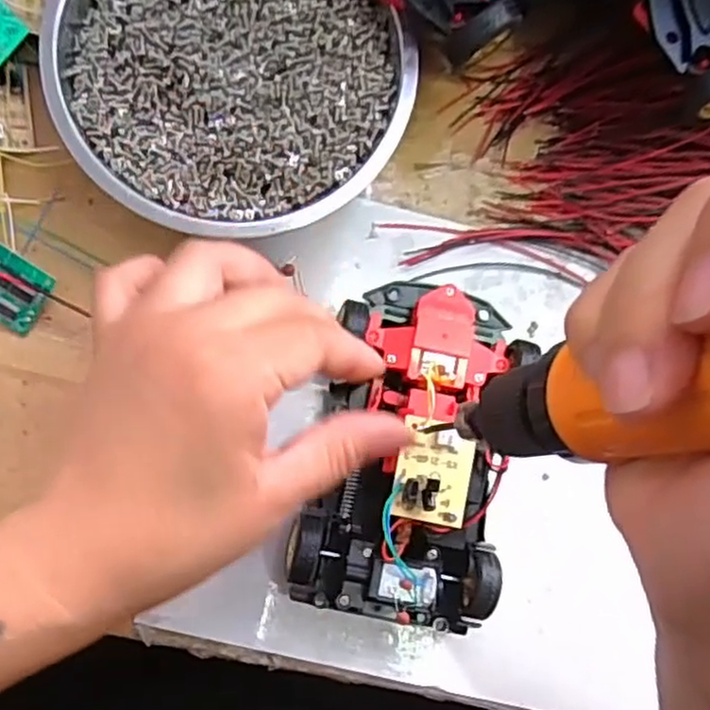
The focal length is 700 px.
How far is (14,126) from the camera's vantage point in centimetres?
31.2

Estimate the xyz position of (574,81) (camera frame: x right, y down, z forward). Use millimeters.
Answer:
(96, -120, 368)

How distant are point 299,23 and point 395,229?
0.302 feet

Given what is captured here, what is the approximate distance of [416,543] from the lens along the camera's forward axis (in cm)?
28.6

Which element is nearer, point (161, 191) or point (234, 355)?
point (234, 355)

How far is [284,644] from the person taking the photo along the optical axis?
11.56 inches

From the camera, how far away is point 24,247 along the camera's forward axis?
299mm

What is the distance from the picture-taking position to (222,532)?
19.7 cm

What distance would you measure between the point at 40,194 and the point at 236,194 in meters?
0.09

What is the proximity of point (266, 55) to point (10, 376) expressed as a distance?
0.17 metres

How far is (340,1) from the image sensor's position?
31.3 cm

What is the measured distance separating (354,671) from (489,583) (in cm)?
7.1

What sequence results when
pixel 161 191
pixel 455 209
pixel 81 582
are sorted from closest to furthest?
pixel 81 582, pixel 161 191, pixel 455 209

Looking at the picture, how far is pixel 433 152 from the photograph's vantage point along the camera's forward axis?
357 millimetres

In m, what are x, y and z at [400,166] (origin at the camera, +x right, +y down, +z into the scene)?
(0.018, -0.084, 0.352)

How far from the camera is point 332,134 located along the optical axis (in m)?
0.30

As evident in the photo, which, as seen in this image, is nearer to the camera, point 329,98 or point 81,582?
point 81,582

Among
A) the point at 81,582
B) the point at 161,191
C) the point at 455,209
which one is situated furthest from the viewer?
the point at 455,209

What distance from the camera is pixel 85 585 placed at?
18.6 cm

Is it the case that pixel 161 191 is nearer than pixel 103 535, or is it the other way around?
pixel 103 535

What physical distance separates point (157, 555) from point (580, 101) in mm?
288

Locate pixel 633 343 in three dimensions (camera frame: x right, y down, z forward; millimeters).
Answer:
(50, -1, 141)

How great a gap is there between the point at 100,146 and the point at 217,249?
0.272ft
